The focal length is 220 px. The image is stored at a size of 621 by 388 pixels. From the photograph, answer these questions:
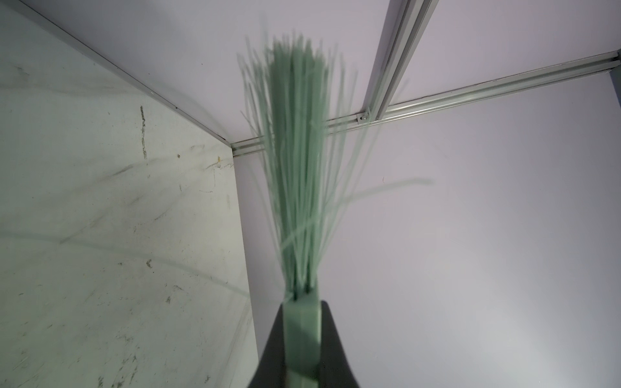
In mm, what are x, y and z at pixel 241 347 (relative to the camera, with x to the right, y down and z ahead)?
(-131, 301, 450)

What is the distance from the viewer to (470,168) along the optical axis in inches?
22.03

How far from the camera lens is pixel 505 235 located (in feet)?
1.753

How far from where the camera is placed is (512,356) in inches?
20.00

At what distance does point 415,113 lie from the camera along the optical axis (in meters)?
0.576

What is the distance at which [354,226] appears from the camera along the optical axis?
586 millimetres

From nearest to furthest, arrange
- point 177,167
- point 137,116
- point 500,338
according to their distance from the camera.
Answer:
1. point 137,116
2. point 177,167
3. point 500,338

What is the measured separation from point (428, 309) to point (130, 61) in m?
0.740

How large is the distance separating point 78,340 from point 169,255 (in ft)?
0.404

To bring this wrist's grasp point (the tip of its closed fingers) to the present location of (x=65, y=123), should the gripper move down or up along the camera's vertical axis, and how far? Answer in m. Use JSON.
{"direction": "up", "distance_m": 0.112}

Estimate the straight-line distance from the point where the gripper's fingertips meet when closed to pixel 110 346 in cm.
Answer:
24.2

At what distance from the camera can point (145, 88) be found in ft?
1.061

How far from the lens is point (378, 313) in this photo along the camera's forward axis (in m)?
0.557

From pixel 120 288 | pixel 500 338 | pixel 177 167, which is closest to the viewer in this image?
pixel 120 288

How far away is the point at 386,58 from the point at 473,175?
38.7cm

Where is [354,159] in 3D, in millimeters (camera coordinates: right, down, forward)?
(136, -82, 601)

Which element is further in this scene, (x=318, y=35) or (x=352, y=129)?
(x=352, y=129)

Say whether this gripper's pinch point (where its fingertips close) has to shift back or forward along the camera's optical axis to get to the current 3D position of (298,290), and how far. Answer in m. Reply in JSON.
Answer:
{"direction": "back", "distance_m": 0.026}

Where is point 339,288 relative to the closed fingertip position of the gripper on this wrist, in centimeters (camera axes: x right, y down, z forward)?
(9.3, 18.9, 48.2)

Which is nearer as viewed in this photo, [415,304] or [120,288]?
[120,288]

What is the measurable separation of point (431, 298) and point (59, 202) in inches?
26.81

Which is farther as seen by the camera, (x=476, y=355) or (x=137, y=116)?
(x=476, y=355)

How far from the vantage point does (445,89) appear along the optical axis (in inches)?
21.63

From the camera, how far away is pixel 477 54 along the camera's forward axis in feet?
1.402

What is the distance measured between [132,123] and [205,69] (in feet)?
0.425

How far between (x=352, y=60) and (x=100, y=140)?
37.0cm

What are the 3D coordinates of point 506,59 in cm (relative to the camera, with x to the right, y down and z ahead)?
(43.1, -26.5, 46.6)
